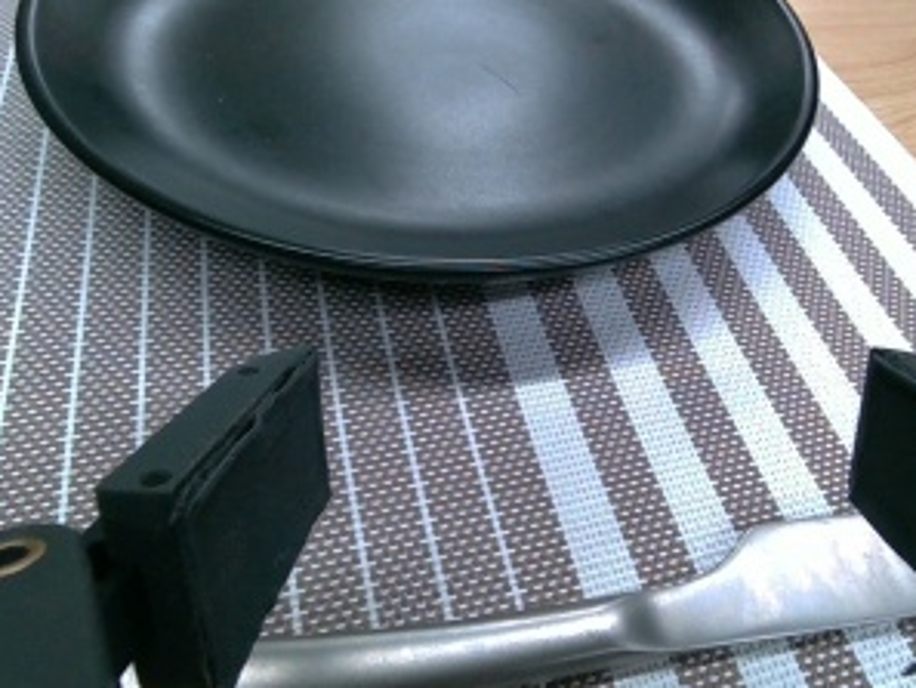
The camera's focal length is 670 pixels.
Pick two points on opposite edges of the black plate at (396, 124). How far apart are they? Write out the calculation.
Real size ≈ 17.5 cm
Opposite edges: (50, 126), (809, 126)
Apparent size = 809 - 50 = 759 px
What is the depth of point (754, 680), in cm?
11.8
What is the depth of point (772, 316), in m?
0.17
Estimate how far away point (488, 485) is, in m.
0.13
